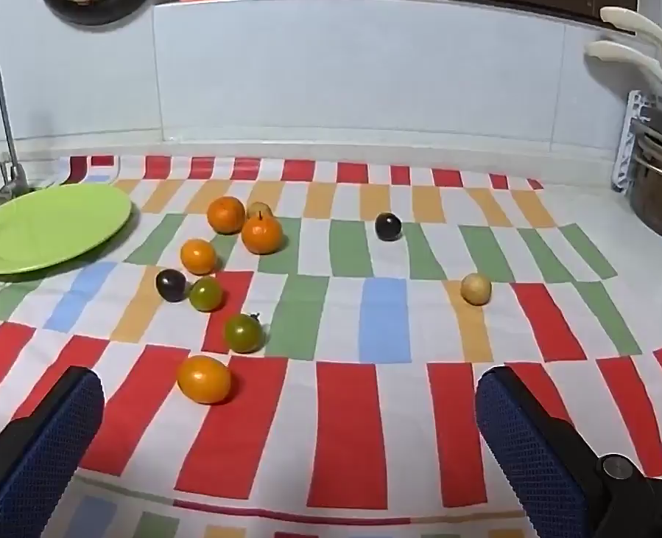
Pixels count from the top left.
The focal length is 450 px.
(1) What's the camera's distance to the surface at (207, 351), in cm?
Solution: Its depth is about 32.4 centimetres.
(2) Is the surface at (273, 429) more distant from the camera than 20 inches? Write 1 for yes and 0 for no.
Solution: 0
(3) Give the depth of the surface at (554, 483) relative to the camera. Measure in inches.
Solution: 2.8 inches.
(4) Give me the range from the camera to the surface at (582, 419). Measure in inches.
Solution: 10.7 inches or so.
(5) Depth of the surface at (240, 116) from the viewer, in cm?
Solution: Approximately 60.8 centimetres.
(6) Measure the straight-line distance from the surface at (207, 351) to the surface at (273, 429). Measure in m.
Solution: About 0.088 metres.
